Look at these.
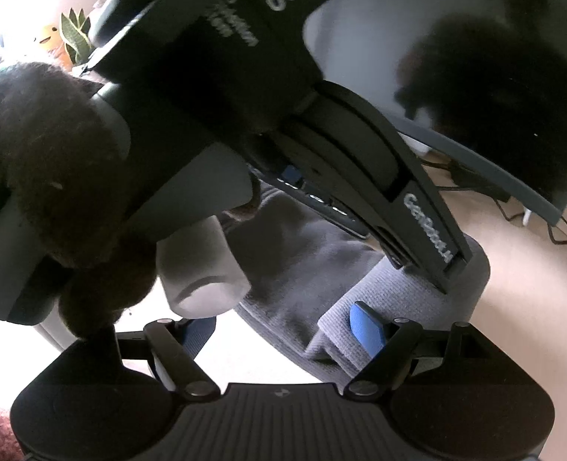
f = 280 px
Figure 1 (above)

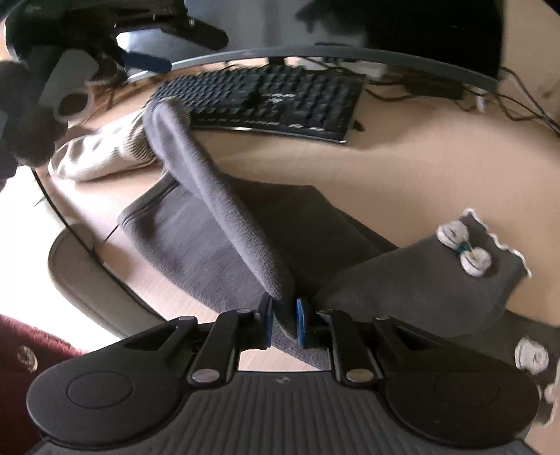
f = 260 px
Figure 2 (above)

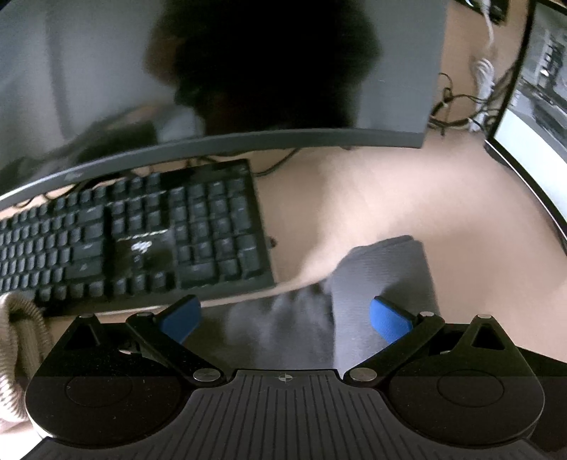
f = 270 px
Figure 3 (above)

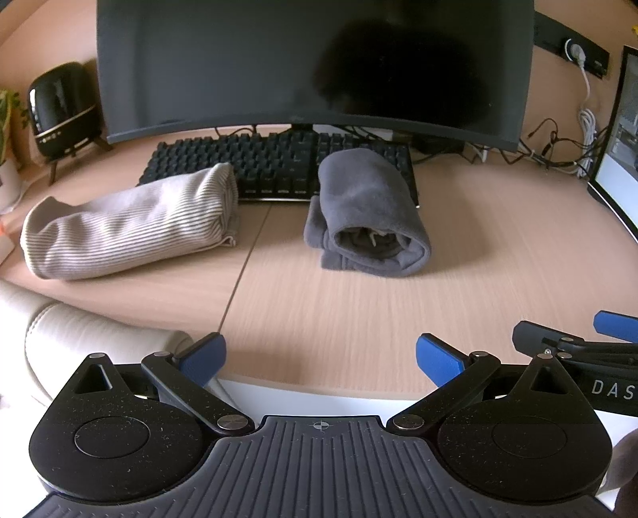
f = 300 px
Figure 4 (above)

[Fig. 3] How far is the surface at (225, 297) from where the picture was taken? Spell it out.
twenty-one centimetres
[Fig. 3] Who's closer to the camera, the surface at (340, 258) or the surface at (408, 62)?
the surface at (408, 62)
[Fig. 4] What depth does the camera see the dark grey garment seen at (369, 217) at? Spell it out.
twenty-six centimetres
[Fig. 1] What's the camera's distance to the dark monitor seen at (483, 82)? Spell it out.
seventeen centimetres
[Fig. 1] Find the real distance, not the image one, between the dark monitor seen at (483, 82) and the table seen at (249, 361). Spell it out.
thirty centimetres
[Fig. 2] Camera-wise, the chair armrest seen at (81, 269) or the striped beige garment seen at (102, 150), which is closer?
the chair armrest
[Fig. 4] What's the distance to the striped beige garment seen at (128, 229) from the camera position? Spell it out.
twenty-eight centimetres
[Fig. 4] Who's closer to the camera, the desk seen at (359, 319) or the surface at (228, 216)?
the desk seen at (359, 319)
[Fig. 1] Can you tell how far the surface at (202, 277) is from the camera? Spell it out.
nine centimetres
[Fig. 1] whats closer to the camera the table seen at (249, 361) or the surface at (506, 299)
the table seen at (249, 361)
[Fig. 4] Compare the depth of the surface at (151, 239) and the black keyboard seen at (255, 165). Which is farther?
the black keyboard seen at (255, 165)
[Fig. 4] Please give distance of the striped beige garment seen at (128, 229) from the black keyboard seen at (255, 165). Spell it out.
twenty centimetres
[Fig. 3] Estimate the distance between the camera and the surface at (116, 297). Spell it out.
nineteen centimetres
